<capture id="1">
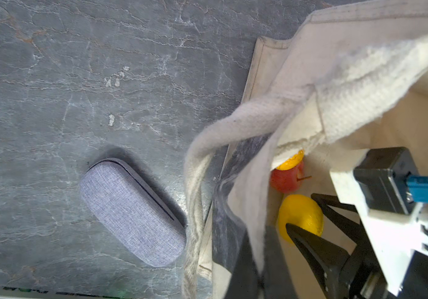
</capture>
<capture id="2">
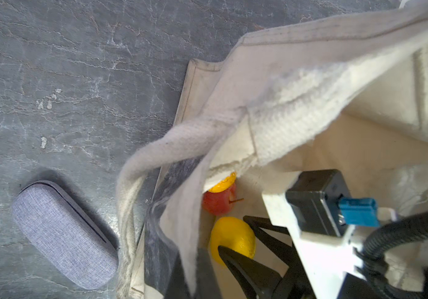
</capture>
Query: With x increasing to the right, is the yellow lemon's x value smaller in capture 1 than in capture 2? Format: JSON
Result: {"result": "no"}
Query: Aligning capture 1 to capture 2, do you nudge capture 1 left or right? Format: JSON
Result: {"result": "left"}
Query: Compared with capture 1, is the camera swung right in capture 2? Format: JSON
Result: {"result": "yes"}
